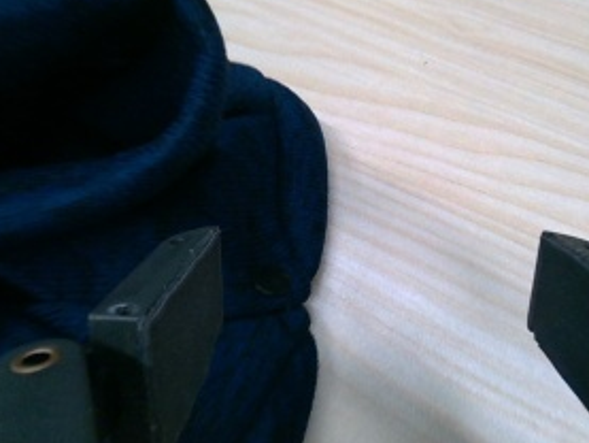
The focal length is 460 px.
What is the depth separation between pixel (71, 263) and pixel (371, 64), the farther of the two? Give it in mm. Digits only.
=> 71
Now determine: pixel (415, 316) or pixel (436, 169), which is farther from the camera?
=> pixel (436, 169)
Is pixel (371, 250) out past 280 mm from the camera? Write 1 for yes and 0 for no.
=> 0
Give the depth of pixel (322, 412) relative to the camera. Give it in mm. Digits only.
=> 134
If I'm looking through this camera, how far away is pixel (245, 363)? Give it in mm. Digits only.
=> 123
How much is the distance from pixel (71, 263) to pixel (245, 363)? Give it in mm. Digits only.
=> 59
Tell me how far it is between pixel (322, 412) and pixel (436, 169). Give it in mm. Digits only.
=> 99
